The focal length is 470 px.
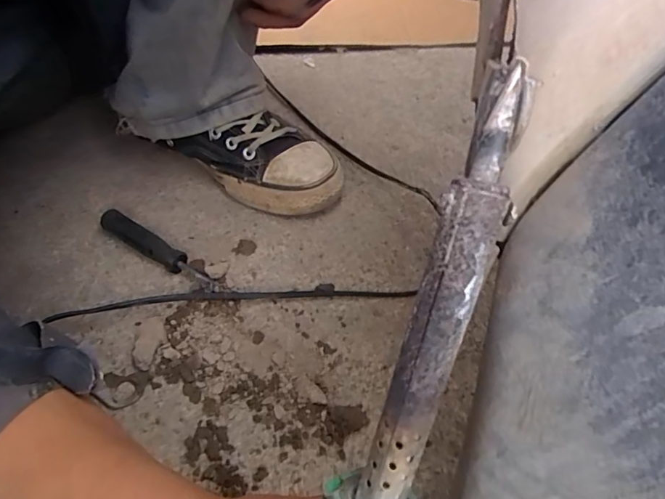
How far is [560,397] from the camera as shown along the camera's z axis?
11.4 cm

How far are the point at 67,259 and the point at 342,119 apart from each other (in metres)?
0.333

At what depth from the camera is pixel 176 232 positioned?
411 mm

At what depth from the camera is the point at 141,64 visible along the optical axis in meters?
0.374

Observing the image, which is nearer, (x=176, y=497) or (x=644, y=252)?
(x=644, y=252)

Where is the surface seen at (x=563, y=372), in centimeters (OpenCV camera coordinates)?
(5.0, 2.7, 11.2)

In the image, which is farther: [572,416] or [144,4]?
[144,4]

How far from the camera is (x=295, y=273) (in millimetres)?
387

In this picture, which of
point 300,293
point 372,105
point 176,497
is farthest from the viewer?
point 372,105

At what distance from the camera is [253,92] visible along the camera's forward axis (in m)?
0.424

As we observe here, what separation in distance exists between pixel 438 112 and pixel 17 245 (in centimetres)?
47.3

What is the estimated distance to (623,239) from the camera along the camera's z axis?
0.101 m

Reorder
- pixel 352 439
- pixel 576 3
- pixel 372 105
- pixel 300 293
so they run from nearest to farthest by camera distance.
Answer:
pixel 576 3
pixel 352 439
pixel 300 293
pixel 372 105

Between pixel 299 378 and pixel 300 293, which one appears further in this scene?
pixel 300 293

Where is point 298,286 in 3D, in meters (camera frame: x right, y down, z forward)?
(-0.029, 0.030, 0.378)

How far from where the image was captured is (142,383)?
30.9cm

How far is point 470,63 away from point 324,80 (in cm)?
19.7

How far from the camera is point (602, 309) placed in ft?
0.343

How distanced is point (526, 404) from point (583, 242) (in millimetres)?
42

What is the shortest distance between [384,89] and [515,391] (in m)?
0.528

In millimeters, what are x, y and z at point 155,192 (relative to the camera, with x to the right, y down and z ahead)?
(-177, -57, 445)

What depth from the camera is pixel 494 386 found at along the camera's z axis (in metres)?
0.129

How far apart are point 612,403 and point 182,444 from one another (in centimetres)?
25.3
